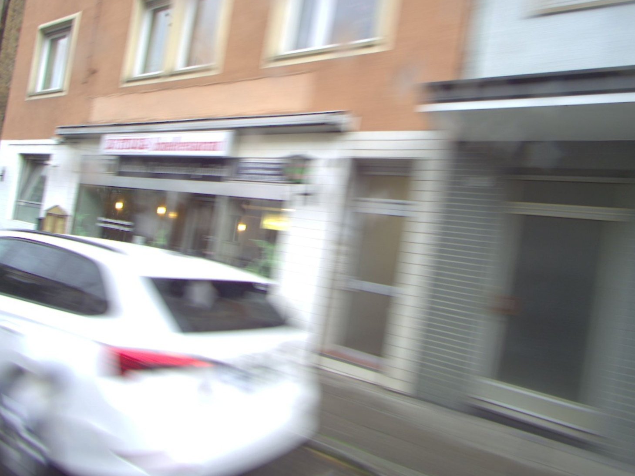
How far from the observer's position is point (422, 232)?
5238mm

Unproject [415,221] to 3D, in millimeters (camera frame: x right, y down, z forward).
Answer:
(1181, -191, 5300)

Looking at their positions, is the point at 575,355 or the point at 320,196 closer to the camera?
the point at 575,355

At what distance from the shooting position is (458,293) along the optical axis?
492cm

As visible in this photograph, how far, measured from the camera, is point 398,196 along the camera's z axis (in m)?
5.78

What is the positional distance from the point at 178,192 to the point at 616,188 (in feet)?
21.4

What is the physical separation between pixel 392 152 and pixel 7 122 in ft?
38.0

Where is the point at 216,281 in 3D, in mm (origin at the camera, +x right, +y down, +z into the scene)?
(-640, 266, 2682)

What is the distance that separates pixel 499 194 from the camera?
16.0 ft

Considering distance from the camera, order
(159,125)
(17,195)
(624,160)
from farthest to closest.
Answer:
(17,195), (159,125), (624,160)

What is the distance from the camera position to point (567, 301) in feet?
15.3

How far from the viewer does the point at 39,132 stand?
10637 mm

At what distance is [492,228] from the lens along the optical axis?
4.85 meters

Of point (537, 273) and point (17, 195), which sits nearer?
point (537, 273)

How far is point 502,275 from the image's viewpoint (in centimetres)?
494

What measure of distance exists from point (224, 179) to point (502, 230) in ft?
13.9

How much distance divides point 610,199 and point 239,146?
4999mm

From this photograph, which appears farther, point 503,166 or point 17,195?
point 17,195

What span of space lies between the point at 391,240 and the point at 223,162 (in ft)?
10.2

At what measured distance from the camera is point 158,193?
8.58 meters

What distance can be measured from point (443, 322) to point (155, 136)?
5823mm

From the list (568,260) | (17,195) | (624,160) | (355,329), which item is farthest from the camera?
(17,195)

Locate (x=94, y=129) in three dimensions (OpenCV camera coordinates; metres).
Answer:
(-4.64, -2.17, 8.78)
